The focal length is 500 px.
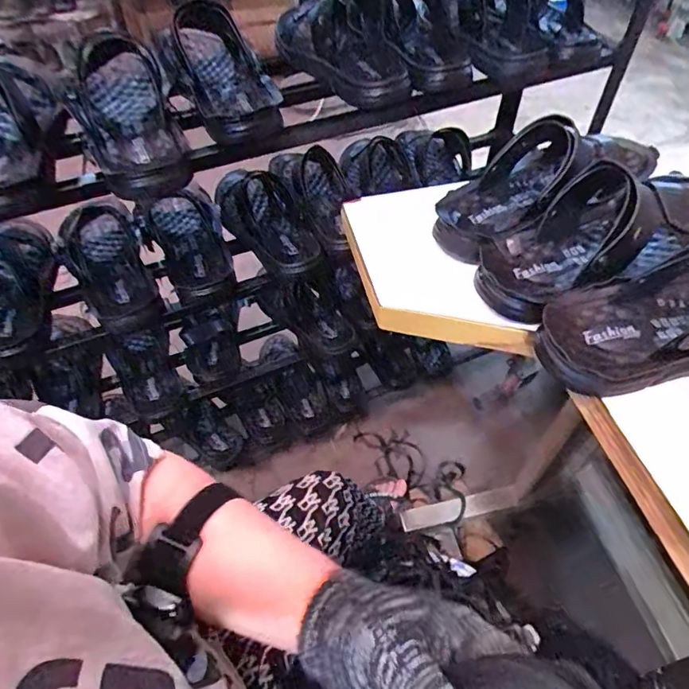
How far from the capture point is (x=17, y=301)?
0.761m

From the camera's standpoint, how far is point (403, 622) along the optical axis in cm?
25.8

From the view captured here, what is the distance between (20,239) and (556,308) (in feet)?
2.456

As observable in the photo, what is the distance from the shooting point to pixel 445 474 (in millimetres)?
1192

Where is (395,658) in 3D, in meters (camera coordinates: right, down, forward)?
(0.024, 0.146, 0.234)

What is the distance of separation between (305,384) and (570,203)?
2.238ft

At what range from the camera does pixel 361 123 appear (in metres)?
0.683

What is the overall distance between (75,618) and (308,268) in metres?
0.654

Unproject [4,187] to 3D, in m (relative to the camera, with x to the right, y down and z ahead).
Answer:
(-0.345, -0.159, 0.509)

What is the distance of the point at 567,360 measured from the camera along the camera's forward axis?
0.456 m

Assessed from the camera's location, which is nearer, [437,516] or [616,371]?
[616,371]

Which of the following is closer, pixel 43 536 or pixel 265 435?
pixel 43 536

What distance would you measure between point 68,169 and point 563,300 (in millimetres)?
592

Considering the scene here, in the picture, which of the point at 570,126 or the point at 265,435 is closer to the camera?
the point at 570,126

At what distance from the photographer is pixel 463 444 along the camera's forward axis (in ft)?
3.989

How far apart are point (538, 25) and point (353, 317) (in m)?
0.556

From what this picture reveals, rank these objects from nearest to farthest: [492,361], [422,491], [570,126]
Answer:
[570,126]
[422,491]
[492,361]

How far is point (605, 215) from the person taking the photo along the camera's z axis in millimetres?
571

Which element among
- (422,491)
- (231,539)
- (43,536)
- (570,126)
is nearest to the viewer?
(43,536)

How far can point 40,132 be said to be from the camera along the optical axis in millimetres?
619

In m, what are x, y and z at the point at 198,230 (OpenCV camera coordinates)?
(-0.244, -0.191, 0.838)

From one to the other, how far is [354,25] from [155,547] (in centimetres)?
72.8

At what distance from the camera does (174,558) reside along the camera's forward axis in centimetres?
32.5
